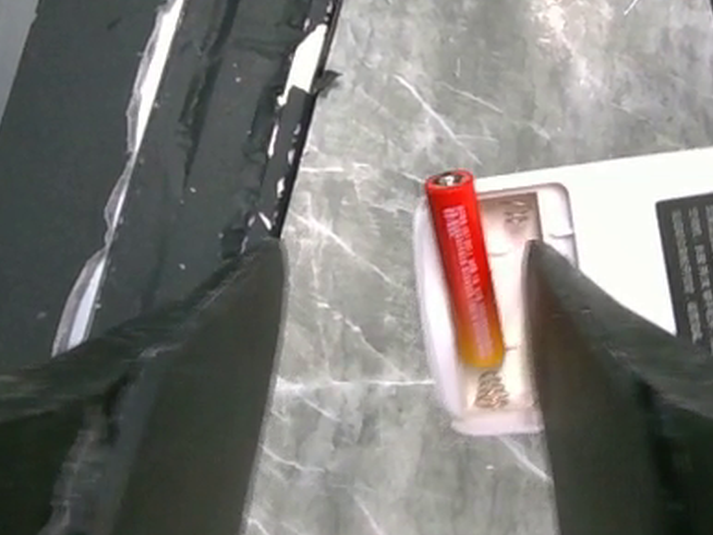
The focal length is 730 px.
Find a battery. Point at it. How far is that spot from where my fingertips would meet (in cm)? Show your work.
Where the fingertips would meet: pixel (401, 261), depth ≈ 14.9 cm
Battery: pixel (453, 198), depth ≈ 14.3 cm
Ahead = object depth - fingertip depth = 14.3 - 14.9 = -0.6 cm
Right of the fingertips ≈ 1.0 cm
Down from the fingertips ≈ -1.3 cm
Total distance = sqrt(ahead^2 + right^2 + down^2) = sqrt((-0.6)^2 + 1.0^2 + (-1.3)^2) = 1.7 cm
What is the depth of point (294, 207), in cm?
30.5
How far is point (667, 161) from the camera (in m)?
0.143
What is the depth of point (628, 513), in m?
0.074
